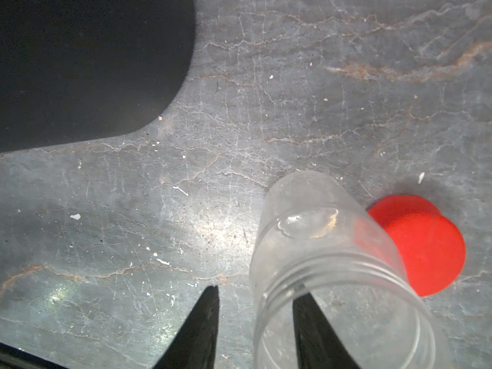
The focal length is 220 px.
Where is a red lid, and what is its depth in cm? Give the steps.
Position in the image: (427, 239)
Edge pixels: (399, 251), (450, 221)
Apparent span = sqrt((450 - 399)**2 + (251 - 221)**2) = 59 px
True span ~ 4.0 cm
Distance = focal length * true span / apparent span = 220 * 4.0 / 59 = 14.9 cm
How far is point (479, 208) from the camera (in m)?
0.179
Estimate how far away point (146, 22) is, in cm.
11.7
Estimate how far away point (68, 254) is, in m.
0.232
